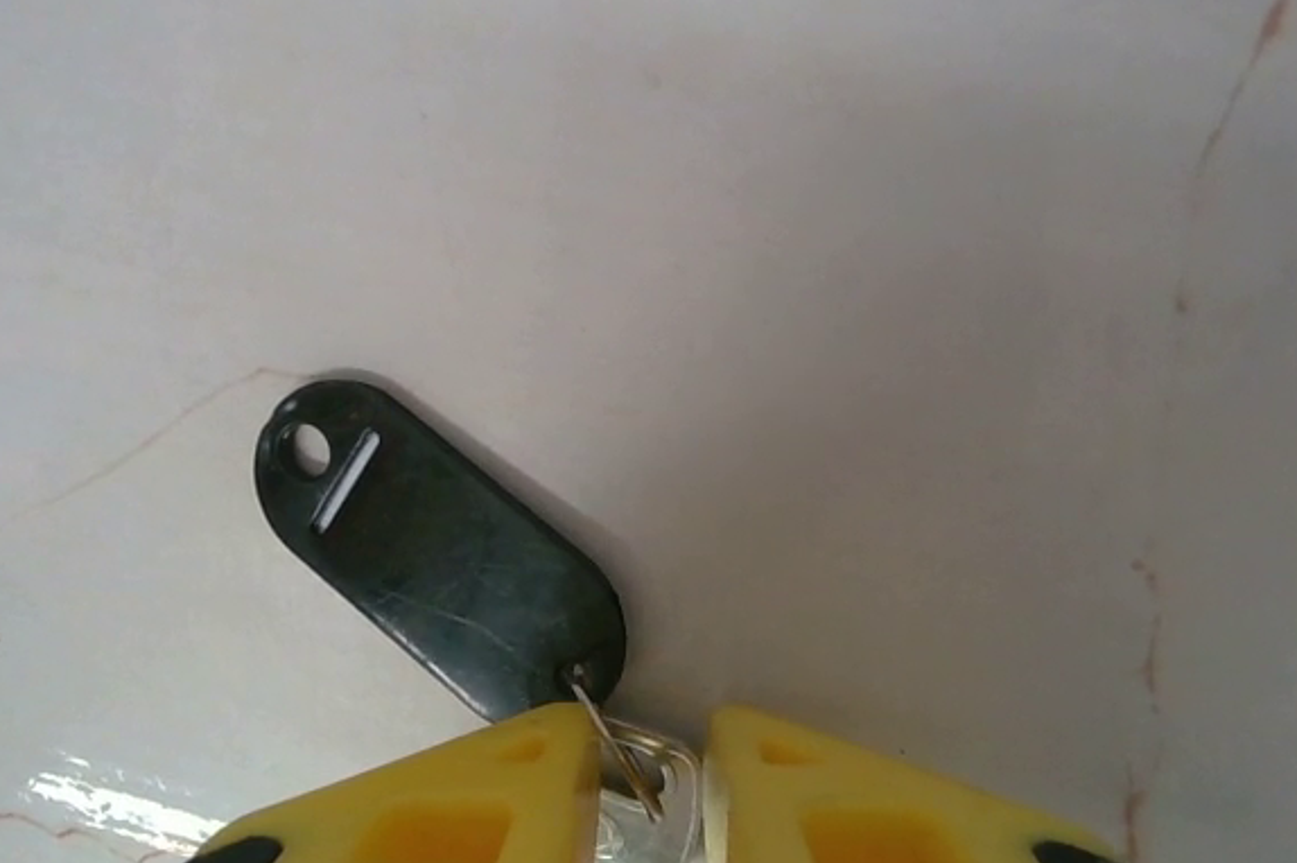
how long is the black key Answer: 49 millimeters
